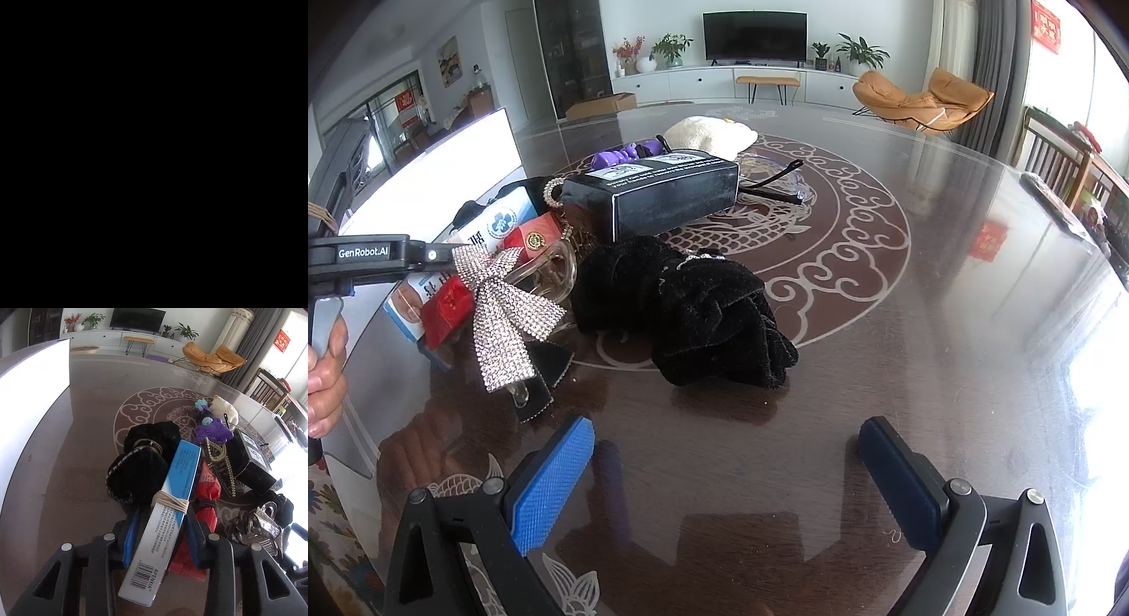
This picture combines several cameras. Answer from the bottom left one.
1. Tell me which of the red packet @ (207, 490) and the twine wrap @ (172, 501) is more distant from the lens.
The red packet is more distant.
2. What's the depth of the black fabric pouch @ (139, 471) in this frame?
10.5 cm from the camera.
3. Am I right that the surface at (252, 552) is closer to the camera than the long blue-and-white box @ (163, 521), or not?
yes
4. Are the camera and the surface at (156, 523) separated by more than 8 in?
no
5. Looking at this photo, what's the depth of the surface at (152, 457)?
Approximately 10.5 cm.
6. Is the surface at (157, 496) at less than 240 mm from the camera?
yes
